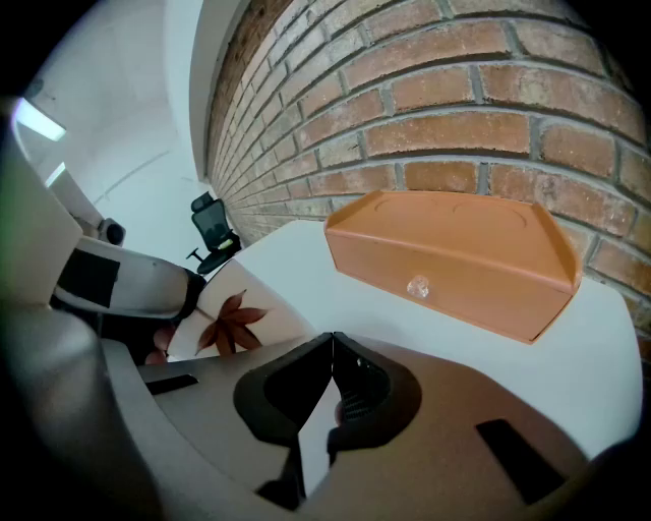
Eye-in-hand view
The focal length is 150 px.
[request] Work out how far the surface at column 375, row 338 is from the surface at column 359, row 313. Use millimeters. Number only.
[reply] 32
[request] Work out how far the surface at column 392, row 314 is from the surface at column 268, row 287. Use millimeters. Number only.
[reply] 190
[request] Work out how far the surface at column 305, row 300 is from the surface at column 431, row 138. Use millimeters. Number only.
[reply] 265
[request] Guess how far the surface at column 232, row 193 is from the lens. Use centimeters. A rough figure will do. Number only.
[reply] 102
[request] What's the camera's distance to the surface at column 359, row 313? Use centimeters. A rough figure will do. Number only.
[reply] 15
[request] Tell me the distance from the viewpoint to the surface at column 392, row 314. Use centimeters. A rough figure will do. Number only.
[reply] 14
